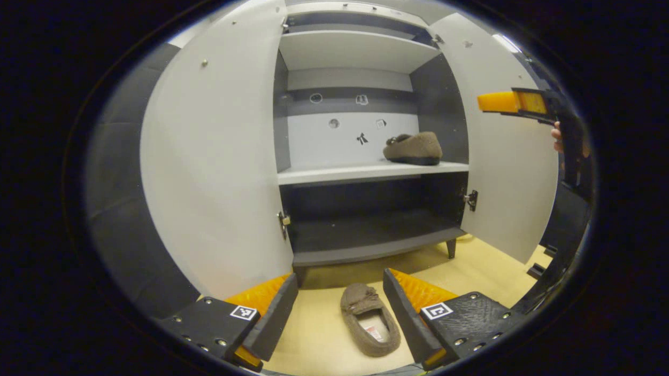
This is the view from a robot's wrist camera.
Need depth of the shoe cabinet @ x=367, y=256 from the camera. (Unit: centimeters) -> approx. 34.1 cm
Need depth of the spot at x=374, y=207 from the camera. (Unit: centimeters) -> approx. 61.7 cm
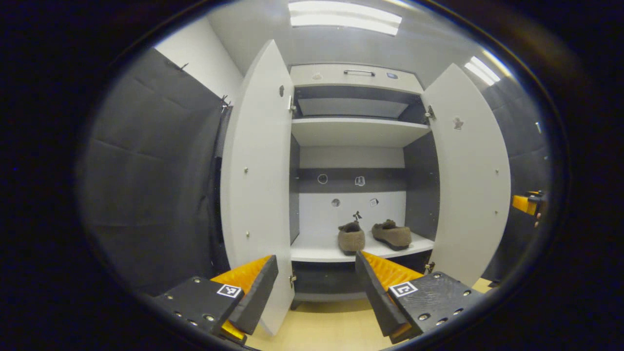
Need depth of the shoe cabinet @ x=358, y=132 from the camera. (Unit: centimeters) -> approx. 53.3 cm
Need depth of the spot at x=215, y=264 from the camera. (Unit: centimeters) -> approx. 90.5 cm
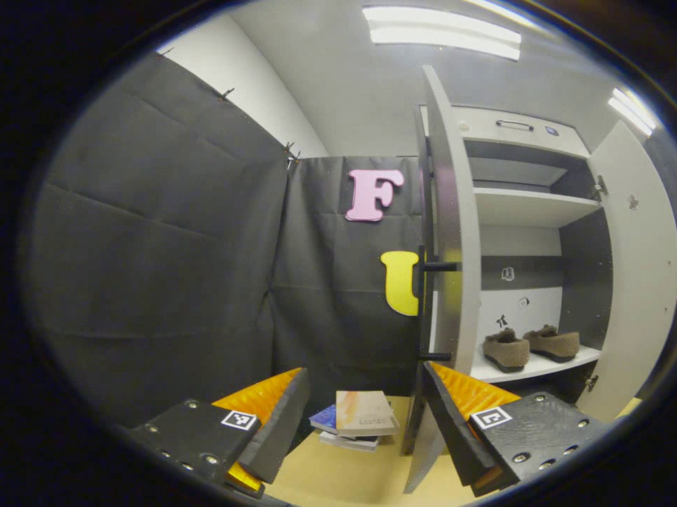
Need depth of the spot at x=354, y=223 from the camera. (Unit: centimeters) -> approx. 122.0 cm
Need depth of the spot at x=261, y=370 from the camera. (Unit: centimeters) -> approx. 97.8 cm
